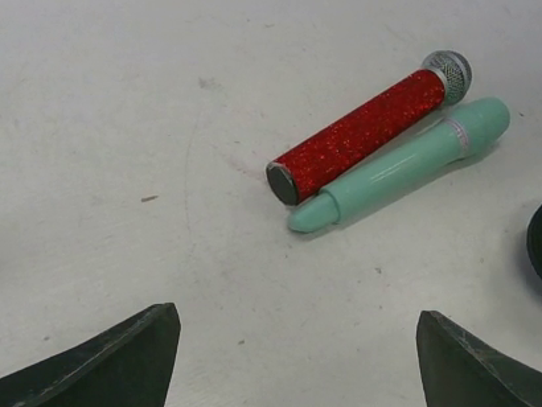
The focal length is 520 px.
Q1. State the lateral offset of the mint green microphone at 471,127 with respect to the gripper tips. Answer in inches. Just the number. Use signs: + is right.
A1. 5.4

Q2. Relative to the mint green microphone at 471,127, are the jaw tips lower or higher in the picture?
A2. Lower

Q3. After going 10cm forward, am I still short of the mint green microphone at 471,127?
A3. Yes

